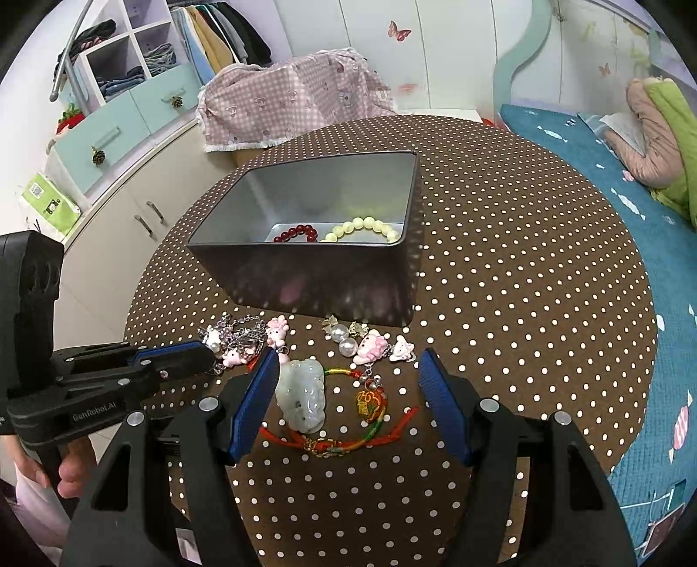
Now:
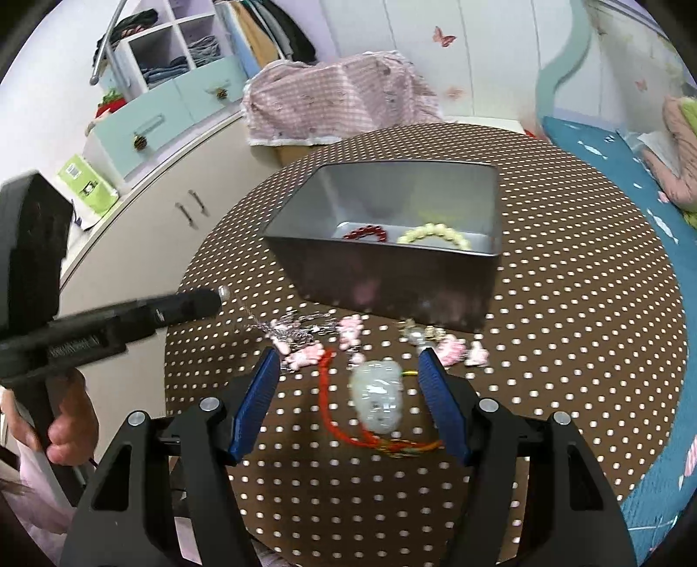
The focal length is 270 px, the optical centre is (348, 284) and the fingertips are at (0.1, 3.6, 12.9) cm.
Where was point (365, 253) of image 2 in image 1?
[289, 253]
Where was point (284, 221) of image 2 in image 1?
[209, 229]
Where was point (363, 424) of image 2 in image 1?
[290, 424]
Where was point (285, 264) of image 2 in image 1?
[214, 271]
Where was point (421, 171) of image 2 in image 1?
[348, 165]
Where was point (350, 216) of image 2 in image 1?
[283, 217]
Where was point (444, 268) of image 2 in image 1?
[364, 263]
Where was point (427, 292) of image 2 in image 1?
[350, 287]
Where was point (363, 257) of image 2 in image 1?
[288, 257]
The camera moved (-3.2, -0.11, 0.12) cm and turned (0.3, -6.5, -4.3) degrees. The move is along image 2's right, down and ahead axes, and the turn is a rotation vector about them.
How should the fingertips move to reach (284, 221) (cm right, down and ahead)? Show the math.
In image 1: (209, 229)
Lens distortion: too large to triangulate
Estimated depth: about 18.8 cm
Right of the camera: about -4.6 cm
Down from the camera: about -4.5 cm
From the fingertips = (right, down, depth) - fingertips = (-4.6, -4.5, 18.8) - (0.1, 3.6, 12.9) = (-4.7, -8.1, 5.9) cm
Between the fingers? no
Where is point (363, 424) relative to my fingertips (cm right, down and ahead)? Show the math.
In image 1: (290, 424)
Lens distortion: too large to triangulate
Estimated depth: about 13.5 cm
Right of the camera: about 0.9 cm
Down from the camera: about 7.8 cm
From the fingertips = (right, down, depth) - fingertips = (0.9, 7.8, 13.5) - (0.1, 3.6, 12.9) = (0.8, 4.2, 0.6) cm
Between the fingers? no
